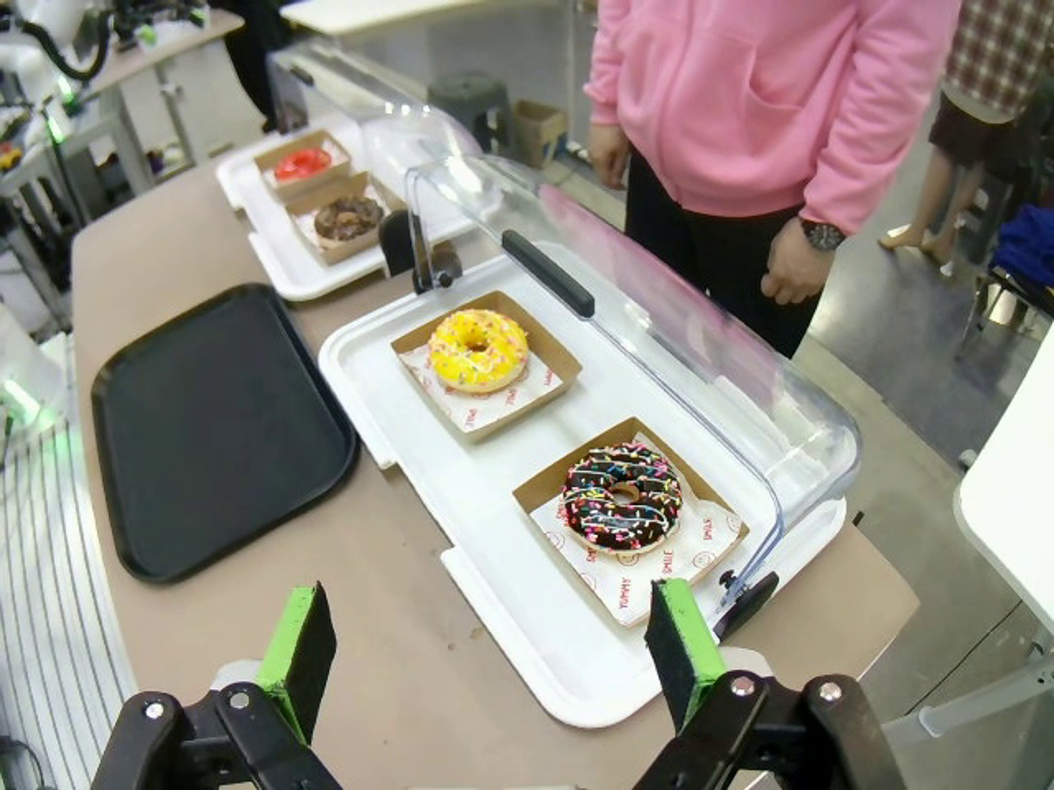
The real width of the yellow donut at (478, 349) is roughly 8.9 cm.
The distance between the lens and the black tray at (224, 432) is 54.6 cm.
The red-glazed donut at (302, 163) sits 81.6 cm from the camera.
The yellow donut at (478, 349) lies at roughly 55.6 cm from the camera.
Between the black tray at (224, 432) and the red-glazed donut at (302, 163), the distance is 48.2 cm.
